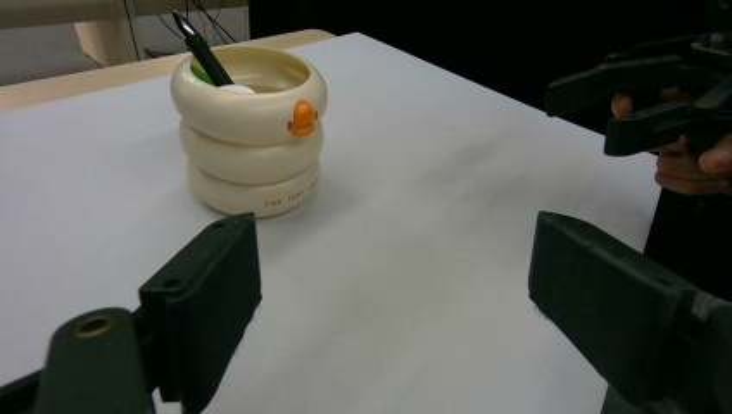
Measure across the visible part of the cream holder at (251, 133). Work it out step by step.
True size: about 9.4 cm
Edge pixels: (180, 131), (321, 131)
Size in the image = 321 - 180 = 141 px
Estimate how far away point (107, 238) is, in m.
0.247
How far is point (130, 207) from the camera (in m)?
0.270
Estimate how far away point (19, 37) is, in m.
1.841
